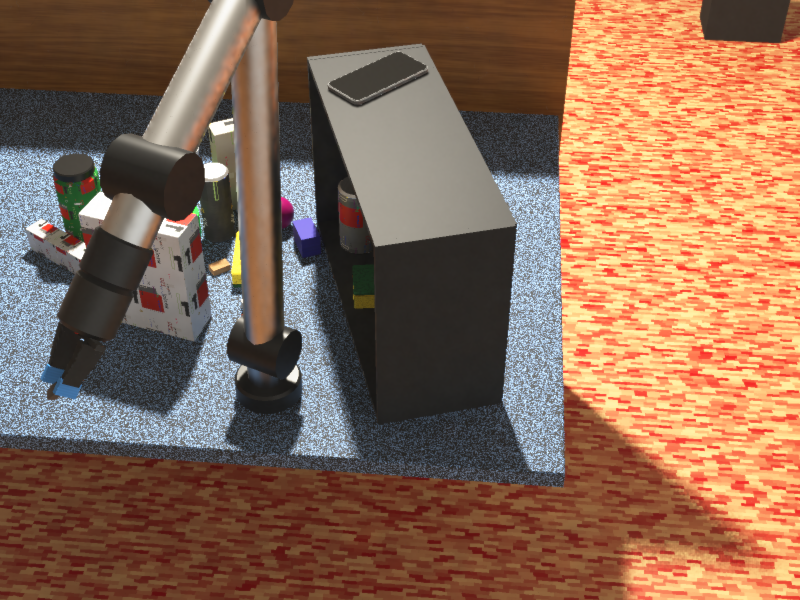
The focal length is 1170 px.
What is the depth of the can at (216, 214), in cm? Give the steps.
Physical size ≈ 14.0 cm
Edge pixels: (211, 163), (220, 242)
Size in the image = √((220 − 211)² + (242 − 163)²) = 80 px
Depth = focal length × physical size ÷ size in the image = 1170 × 14.0 ÷ 80 = 204.8 cm
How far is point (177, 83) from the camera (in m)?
1.259
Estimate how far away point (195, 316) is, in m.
1.804
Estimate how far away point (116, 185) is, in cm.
121.3
